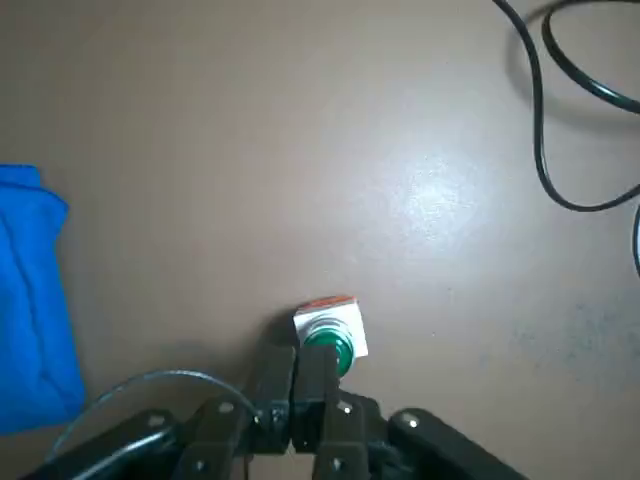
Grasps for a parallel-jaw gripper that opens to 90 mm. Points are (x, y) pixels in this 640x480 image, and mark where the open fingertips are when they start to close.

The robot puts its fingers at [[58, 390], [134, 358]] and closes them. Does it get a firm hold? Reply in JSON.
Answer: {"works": false, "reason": "blocked"}

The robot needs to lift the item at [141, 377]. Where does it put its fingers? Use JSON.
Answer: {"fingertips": [[136, 354], [152, 394]]}

